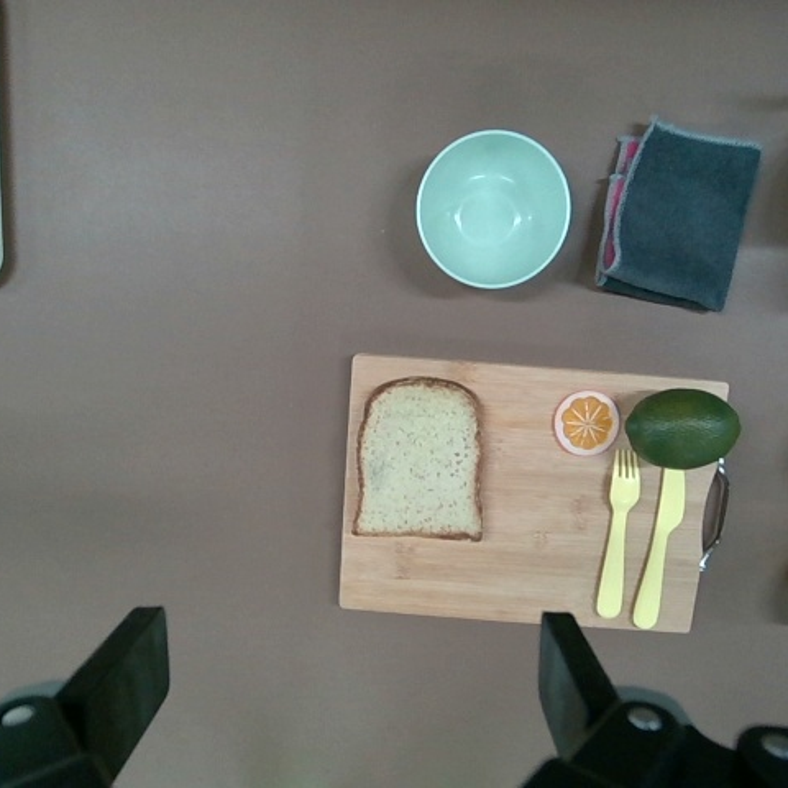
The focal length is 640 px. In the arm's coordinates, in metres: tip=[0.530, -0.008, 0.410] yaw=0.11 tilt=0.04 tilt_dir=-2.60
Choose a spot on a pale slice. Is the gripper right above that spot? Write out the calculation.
Pale slice: pixel (421, 427)
Going straight down, the gripper lands at: (401, 404)
Offset right in the image ≈ 0.017 m
Offset up in the image ≈ -0.019 m
Image right, in the arm's axes = (cos(yaw), sin(yaw)) = (cos(0.11), sin(0.11)) = (0.994, 0.110)
Image up, in the arm's axes = (-sin(yaw), cos(yaw)) = (-0.110, 0.994)
Move = offset right × image right + offset up × image up = 0.017 × (0.994, 0.110) + (-0.019) × (-0.110, 0.994) = (0.019, -0.017) m
Goal = tip + move = (0.530, -0.008) + (0.019, -0.017) = (0.549, -0.025) m
Length of the move = √(0.019² + (-0.017)²) = 0.025 m
Lined up (within 0.02 m)? 0.025 ≥ 0.02, so no
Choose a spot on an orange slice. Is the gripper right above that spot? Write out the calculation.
Orange slice: pixel (585, 417)
Going straight down, the gripper lands at: (401, 404)
Offset right in the image ≈ 0.159 m
Offset up in the image ≈ -0.014 m
Image right, in the arm's axes = (cos(yaw), sin(yaw)) = (cos(0.11), sin(0.11)) = (0.994, 0.110)
Image up, in the arm's axes = (-sin(yaw), cos(yaw)) = (-0.110, 0.994)
Move = offset right × image right + offset up × image up = 0.159 × (0.994, 0.110) + (-0.014) × (-0.110, 0.994) = (0.160, 0.004) m
Goal = tip + move = (0.530, -0.008) + (0.160, 0.004) = (0.690, -0.004) m
Length of the move = √(0.160² + 0.004²) = 0.160 m
Lined up (within 0.02 m)? 0.160 ≥ 0.02, so no
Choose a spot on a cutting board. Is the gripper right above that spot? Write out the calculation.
Cutting board: pixel (534, 562)
Going straight down, the gripper lands at: (401, 404)
Offset right in the image ≈ 0.119 m
Offset up in the image ≈ -0.148 m
Image right, in the arm's axes = (cos(yaw), sin(yaw)) = (cos(0.11), sin(0.11)) = (0.994, 0.110)
Image up, in the arm's axes = (-sin(yaw), cos(yaw)) = (-0.110, 0.994)
Move = offset right × image right + offset up × image up = 0.119 × (0.994, 0.110) + (-0.148) × (-0.110, 0.994) = (0.135, -0.134) m
Goal = tip + move = (0.530, -0.008) + (0.135, -0.134) = (0.665, -0.142) m
Length of the move = √(0.135² + (-0.134)²) = 0.190 m
Lined up (within 0.02 m)? 0.190 ≥ 0.02, so no
